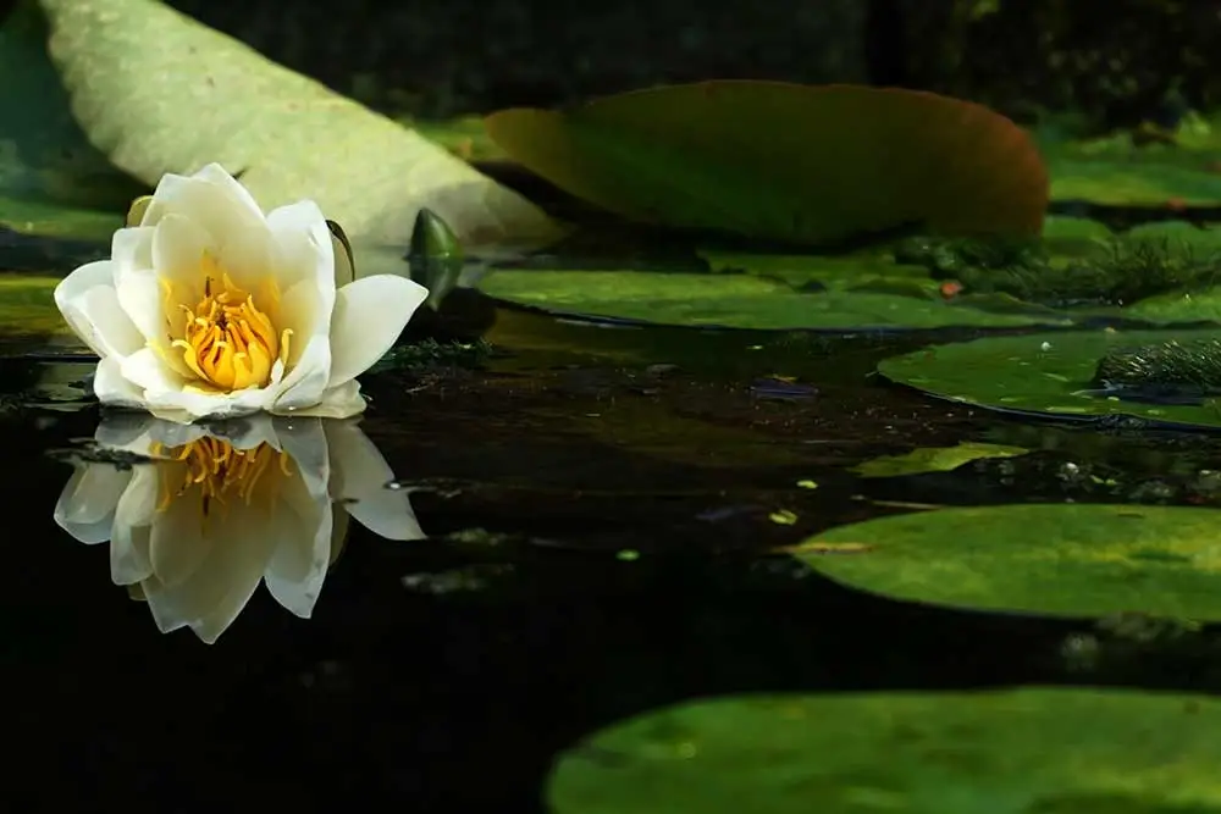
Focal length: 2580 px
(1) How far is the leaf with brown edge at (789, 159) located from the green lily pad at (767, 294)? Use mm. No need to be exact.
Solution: 140 mm
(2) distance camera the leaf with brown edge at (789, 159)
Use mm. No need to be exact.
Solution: 1057 mm
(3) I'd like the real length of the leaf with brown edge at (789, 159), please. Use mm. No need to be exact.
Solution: 229 mm
